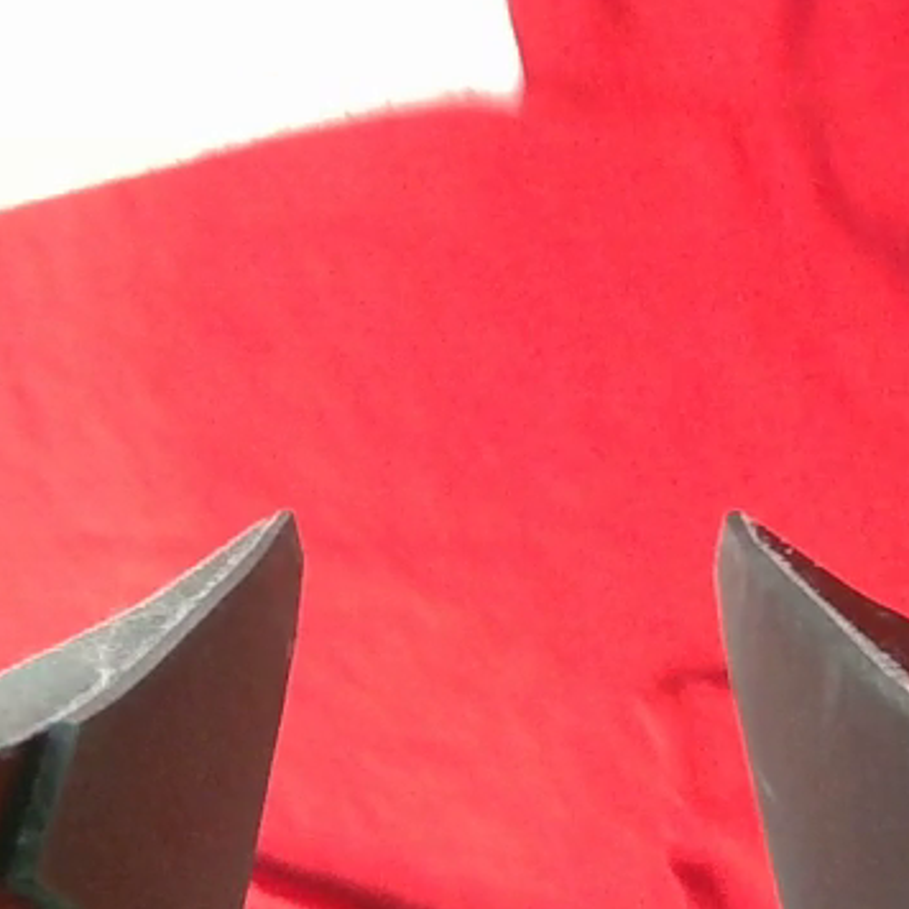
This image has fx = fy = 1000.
**Question:** Given the gripper's current pointing direction, how far ahead of the fingertips is the red cloth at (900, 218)?
A. 3.4 inches
B. 1.7 inches
**Answer:** A

**Question:** Find the left/right offset of the red cloth relative to the tips of the gripper.
A. right 3.3 inches
B. left 3.3 inches
**Answer:** A

